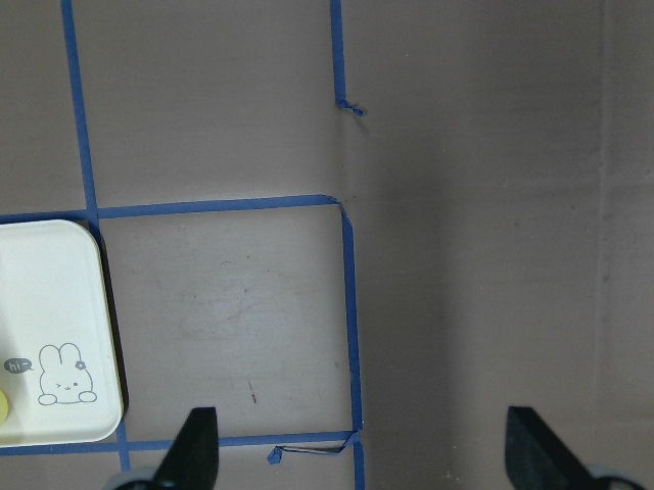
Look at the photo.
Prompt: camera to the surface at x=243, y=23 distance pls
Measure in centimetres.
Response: 42.2 centimetres

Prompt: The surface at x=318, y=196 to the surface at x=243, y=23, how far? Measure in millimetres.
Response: 167 millimetres

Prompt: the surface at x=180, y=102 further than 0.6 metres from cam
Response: no

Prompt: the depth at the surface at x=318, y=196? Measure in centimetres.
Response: 44.5 centimetres

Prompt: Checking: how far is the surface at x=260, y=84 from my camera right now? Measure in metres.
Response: 0.430 metres

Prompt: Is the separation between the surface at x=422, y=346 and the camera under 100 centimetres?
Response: yes

